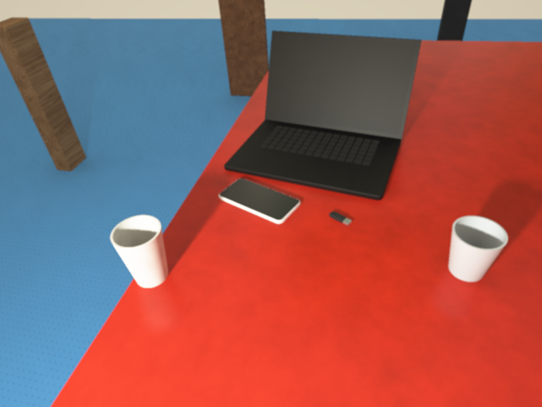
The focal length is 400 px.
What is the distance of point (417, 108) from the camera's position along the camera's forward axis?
108.6 cm

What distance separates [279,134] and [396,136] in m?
0.28

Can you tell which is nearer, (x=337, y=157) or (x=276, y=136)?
(x=337, y=157)

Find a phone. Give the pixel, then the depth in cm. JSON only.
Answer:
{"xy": [260, 200], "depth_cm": 79.5}

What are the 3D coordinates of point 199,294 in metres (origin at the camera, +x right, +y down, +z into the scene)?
(-0.114, 0.144, 0.630)

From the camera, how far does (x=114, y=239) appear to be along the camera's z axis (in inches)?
23.83

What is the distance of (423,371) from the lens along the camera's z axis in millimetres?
509

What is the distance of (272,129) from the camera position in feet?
3.34

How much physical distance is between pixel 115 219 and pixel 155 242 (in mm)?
1430

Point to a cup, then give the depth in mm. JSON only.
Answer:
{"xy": [143, 256], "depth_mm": 592}

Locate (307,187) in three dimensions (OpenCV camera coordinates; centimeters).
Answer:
(7.8, -3.5, 83.4)

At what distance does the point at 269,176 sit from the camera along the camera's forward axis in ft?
2.81

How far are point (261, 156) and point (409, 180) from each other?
33.1 cm

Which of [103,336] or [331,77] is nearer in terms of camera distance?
[103,336]

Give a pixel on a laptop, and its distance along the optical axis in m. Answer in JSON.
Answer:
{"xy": [332, 112], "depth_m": 0.987}

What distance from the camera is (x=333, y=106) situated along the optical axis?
982 mm

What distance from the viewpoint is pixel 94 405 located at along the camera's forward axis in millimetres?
501

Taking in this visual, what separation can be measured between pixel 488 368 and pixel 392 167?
1.481ft

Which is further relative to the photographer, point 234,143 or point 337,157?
point 234,143

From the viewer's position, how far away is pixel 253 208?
0.78 meters
